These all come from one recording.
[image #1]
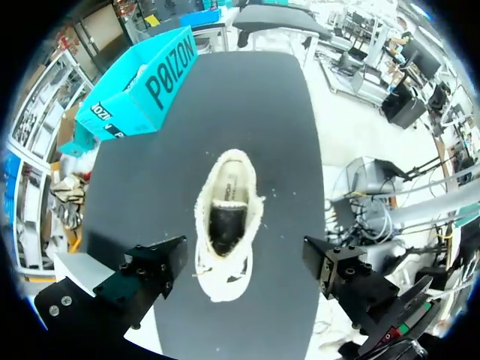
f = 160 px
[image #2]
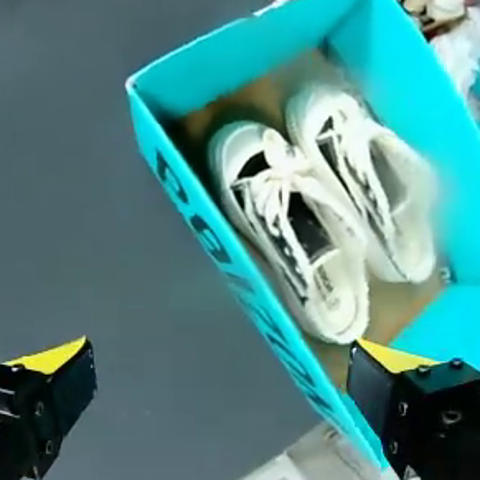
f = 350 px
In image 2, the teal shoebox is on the right.
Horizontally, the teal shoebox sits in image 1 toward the left.
